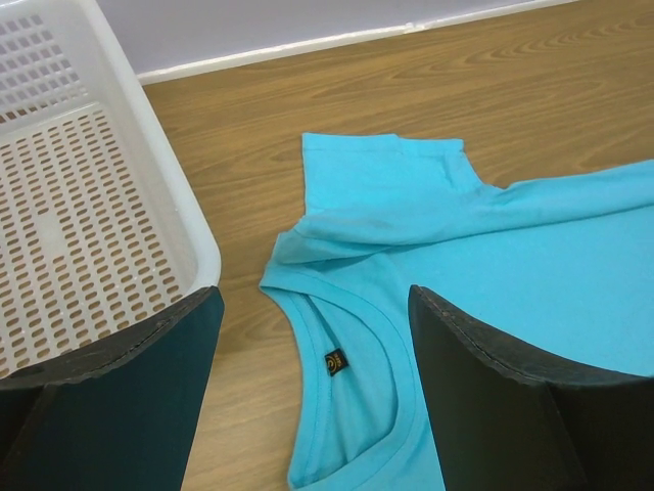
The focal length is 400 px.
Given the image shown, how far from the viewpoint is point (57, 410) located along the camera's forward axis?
6.1cm

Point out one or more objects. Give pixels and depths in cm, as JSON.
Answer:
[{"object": "dark neck label", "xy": [333, 360], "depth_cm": 31.8}, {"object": "cloth", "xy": [531, 246], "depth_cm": 36.6}]

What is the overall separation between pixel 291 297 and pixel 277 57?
0.296m

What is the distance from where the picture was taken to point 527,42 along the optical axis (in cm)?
48.5

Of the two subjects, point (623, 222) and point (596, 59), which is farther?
point (596, 59)

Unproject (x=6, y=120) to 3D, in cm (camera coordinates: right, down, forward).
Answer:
(-32.5, -13.2, 39.8)

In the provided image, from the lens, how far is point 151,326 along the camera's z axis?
10.2 cm

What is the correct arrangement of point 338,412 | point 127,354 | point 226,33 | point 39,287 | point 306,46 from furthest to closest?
point 306,46 → point 226,33 → point 39,287 → point 338,412 → point 127,354

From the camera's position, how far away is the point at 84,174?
388mm

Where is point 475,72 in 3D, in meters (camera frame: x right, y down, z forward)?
(0.170, -0.209, 0.463)

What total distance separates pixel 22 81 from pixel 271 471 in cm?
42.5

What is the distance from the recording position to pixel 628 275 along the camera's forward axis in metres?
0.358

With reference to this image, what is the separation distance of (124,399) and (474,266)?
12.80 inches

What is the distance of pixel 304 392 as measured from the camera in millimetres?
313

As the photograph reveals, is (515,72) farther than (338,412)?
Yes

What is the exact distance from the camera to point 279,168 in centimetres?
40.3

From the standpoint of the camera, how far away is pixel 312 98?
0.442m

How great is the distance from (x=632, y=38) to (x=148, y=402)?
64.7 centimetres
